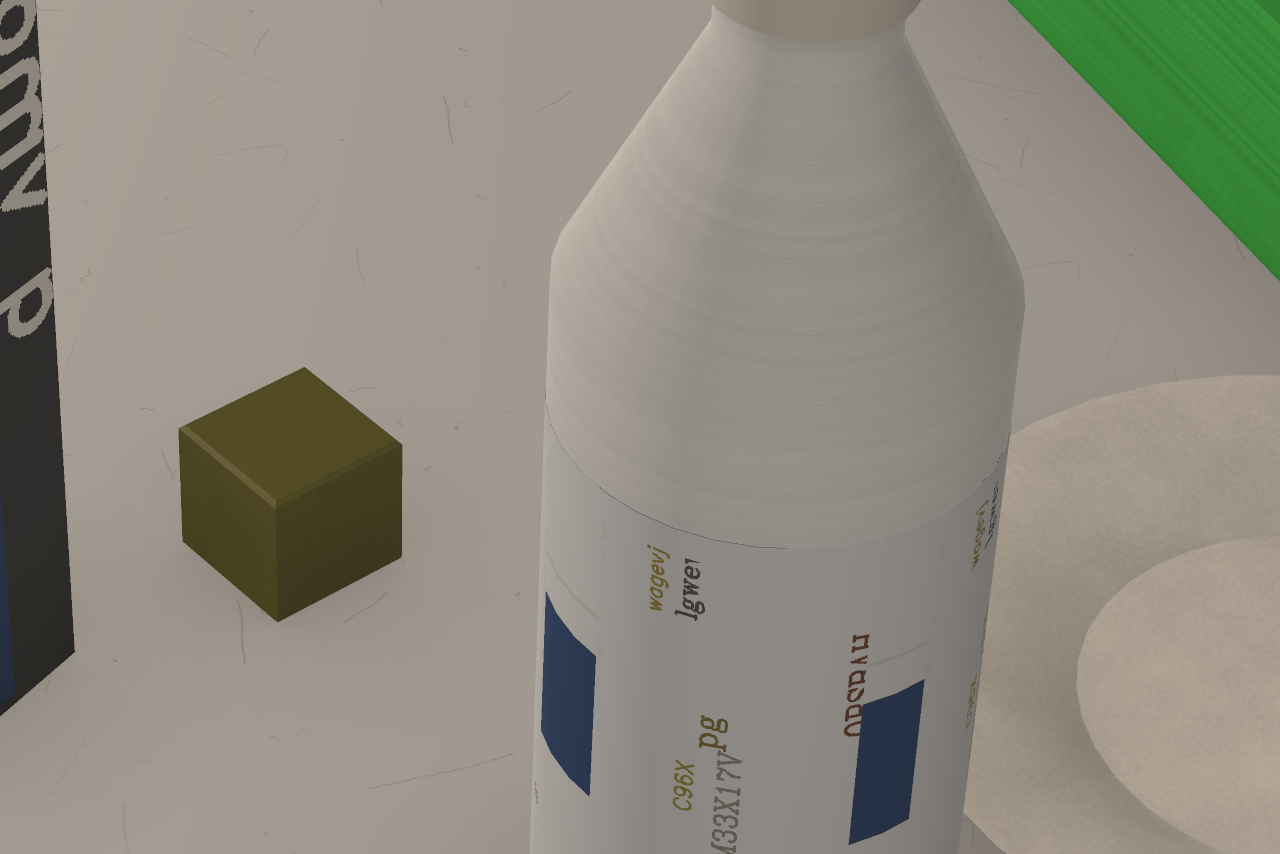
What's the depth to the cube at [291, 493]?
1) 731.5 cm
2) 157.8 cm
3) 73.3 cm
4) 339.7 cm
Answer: 3
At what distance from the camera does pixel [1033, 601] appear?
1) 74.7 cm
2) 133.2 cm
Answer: 1
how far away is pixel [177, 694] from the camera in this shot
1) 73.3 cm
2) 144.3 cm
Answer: 1
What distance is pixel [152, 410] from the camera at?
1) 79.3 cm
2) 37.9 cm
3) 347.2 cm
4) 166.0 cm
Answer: 1
